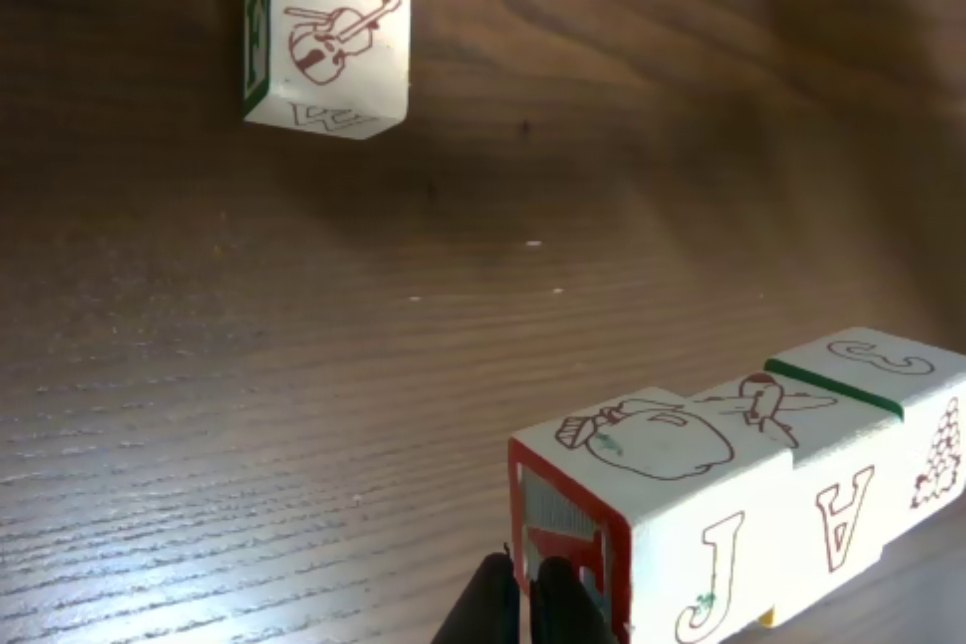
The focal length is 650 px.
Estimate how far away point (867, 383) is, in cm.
11.4
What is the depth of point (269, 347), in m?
0.163
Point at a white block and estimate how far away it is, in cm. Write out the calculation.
Location: (915, 379)
Opposite edges: (851, 329), (963, 489)
Apparent size = √((963 − 851)² + (489 − 329)²) = 195 px
Physical size ≈ 3.7 cm
Distance = focal length × physical size ÷ apparent size = 650 × 3.7 ÷ 195 = 12.3 cm
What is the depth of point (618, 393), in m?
0.232
